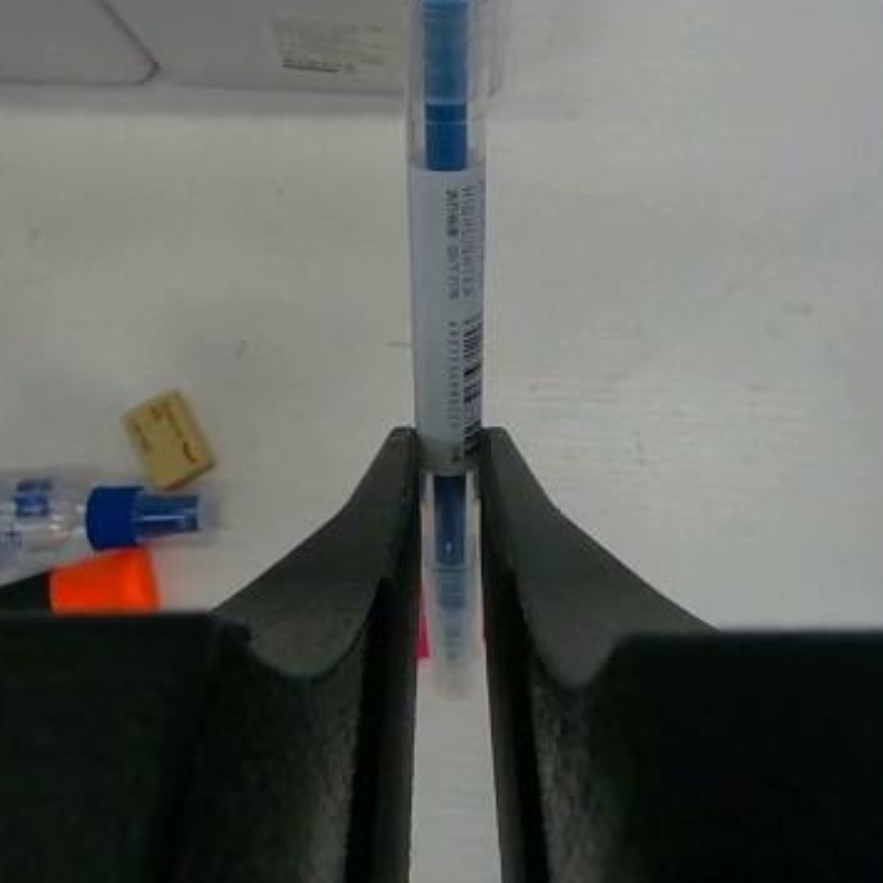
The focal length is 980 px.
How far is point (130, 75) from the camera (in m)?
0.40
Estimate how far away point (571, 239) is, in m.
0.38
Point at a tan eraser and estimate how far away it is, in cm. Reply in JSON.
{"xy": [169, 435], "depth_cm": 35.9}
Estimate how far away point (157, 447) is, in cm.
35.8
